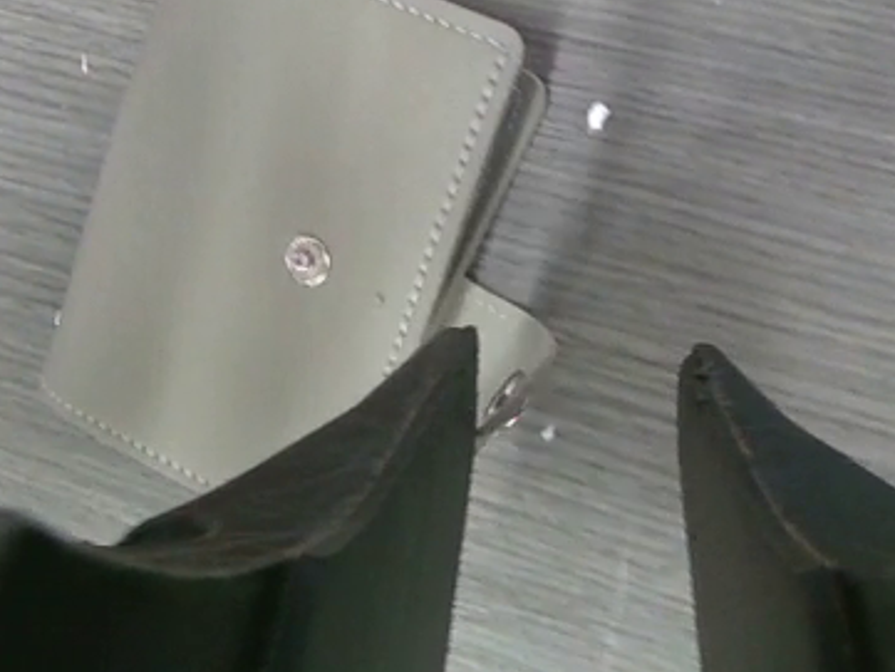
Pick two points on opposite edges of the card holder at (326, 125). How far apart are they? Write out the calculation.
Real size ≈ 8.0 cm
Edge pixels: (104, 166), (499, 297)
Size in the image = sqrt((499 - 104)^2 + (297 - 166)^2) = 416 px
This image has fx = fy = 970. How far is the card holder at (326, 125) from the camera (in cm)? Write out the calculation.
Depth = focal length * real size / size in the image = 970 * 8.0 / 416 = 18.7 cm
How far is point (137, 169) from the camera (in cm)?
18.4
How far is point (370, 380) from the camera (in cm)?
17.4
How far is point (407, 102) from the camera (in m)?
0.17
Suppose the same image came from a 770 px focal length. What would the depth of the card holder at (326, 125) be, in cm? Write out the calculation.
Depth = focal length * real size / size in the image = 770 * 8.0 / 416 = 14.8 cm
